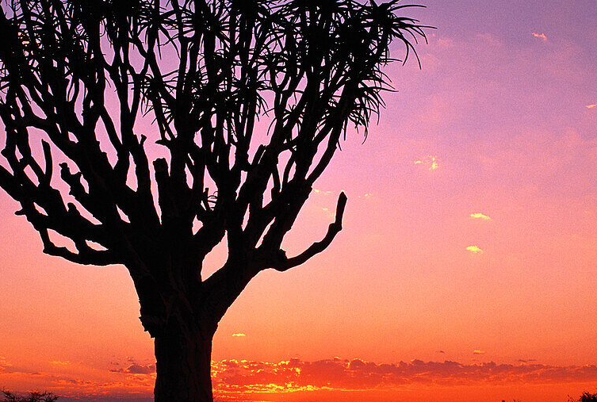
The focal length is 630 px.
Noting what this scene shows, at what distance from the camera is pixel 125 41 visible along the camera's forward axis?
875 cm

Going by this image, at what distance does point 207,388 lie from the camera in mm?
8830

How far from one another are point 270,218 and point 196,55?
2.63 meters

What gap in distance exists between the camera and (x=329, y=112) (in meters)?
10.2

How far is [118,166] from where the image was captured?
871cm

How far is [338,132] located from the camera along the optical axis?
9816 mm

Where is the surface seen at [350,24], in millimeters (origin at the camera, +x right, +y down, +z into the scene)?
(810, -2772, 9854)

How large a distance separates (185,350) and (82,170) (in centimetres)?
280

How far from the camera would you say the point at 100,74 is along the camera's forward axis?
854 cm

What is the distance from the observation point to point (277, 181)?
9529mm

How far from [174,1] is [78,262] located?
13.0 feet

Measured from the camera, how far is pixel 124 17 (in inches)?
345

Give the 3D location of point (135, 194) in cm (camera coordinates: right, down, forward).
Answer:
(-230, -9, 881)

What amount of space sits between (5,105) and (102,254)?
8.04ft

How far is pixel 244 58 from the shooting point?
9.25m

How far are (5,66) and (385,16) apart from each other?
19.3ft

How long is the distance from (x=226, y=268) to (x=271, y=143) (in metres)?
1.95

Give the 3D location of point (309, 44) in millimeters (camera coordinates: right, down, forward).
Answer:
(171, -2379, 9503)
